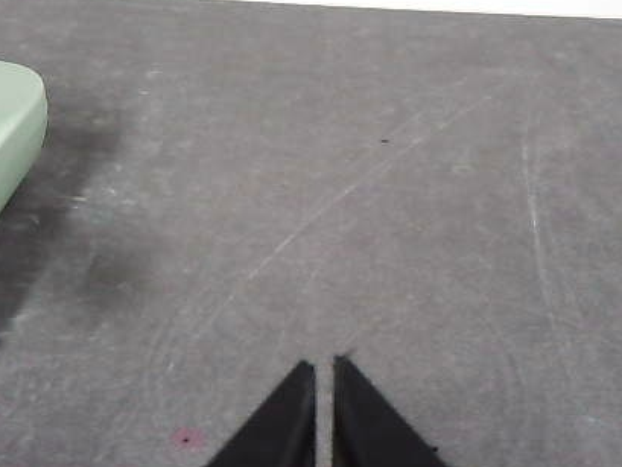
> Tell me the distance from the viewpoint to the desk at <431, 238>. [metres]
About 0.359 metres.
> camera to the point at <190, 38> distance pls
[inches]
About 22.8 inches.
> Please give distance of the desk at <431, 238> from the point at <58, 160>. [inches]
About 8.6 inches.
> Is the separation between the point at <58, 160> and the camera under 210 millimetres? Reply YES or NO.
NO.
